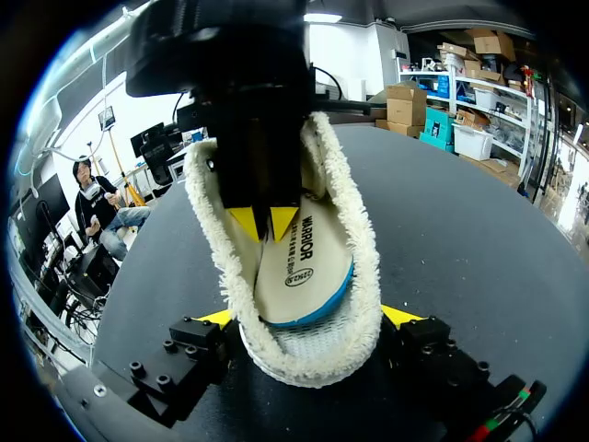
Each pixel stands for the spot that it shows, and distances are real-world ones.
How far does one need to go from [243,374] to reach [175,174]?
1431 millimetres

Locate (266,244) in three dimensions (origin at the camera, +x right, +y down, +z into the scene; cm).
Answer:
(-3.0, 0.8, 14.1)

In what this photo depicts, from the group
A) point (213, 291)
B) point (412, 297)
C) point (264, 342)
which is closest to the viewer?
point (264, 342)

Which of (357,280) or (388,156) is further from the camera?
(388,156)

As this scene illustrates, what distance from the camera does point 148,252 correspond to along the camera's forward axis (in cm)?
18.5

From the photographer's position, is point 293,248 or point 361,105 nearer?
point 361,105

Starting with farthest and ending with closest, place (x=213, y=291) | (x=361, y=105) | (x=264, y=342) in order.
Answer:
(x=213, y=291) > (x=361, y=105) > (x=264, y=342)

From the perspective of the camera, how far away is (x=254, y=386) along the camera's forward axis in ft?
0.27

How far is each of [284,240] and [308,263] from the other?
0.110 ft

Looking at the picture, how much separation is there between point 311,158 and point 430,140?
5.548 ft

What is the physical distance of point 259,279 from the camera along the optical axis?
0.372 ft

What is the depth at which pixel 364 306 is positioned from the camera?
0.07 meters

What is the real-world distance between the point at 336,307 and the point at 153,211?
37.4 centimetres

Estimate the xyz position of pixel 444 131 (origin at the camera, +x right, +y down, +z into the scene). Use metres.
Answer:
(1.051, -0.791, 1.053)

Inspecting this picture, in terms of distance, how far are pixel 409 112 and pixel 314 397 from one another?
2042 millimetres

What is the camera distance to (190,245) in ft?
0.61

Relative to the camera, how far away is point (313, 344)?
0.07 meters

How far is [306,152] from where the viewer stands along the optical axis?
11.3 cm

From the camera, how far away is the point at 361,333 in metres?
0.06

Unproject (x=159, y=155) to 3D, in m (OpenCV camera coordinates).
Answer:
(-1.947, -1.044, 1.846)

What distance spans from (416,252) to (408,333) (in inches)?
3.91

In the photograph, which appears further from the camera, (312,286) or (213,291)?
(213,291)

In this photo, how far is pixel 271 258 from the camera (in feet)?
0.42
